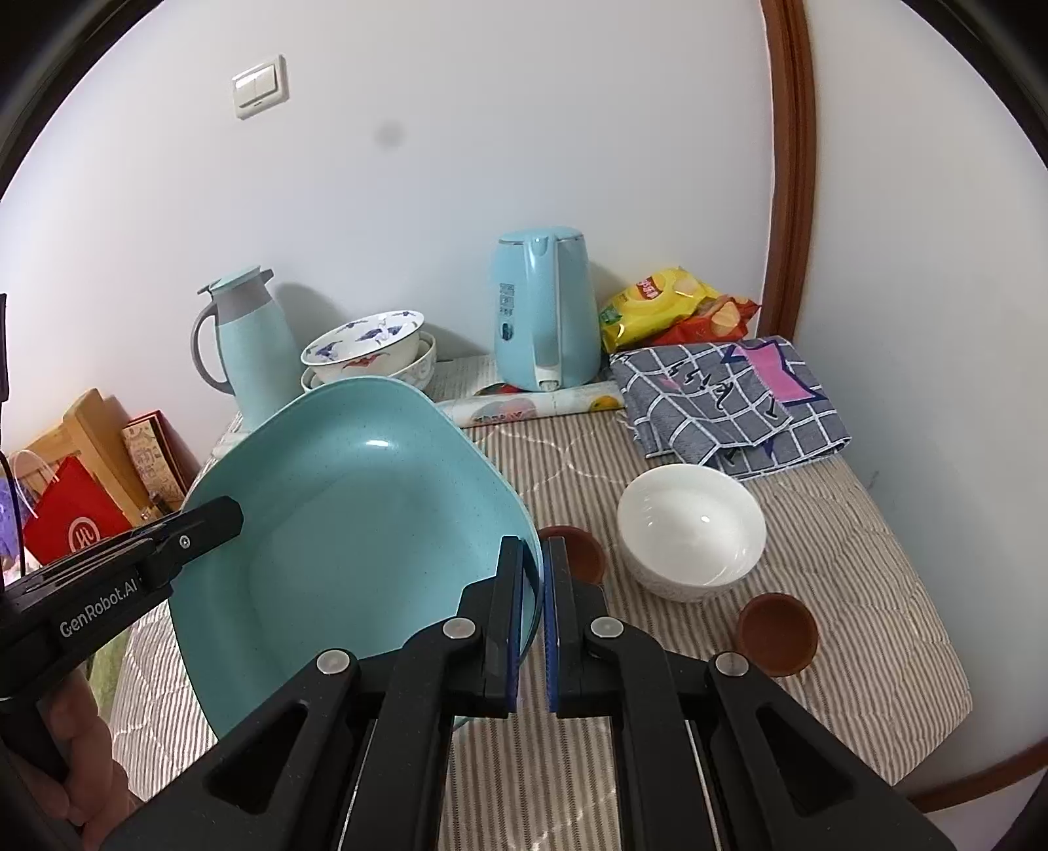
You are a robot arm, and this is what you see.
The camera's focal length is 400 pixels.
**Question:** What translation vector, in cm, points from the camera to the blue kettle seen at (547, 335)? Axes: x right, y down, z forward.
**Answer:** (1.6, -11.8, 41.6)

